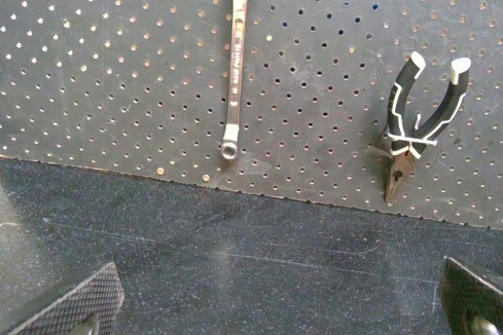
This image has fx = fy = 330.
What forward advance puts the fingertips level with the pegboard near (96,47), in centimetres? 25.4 cm in the pointing direction.
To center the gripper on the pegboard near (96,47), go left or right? Left, I think.
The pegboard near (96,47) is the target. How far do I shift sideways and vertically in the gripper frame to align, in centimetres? Shift 18.9 cm to the left and 2.5 cm up.
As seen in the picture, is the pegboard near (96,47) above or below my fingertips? In the picture, the pegboard near (96,47) is above the fingertips.
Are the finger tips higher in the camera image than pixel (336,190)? No.
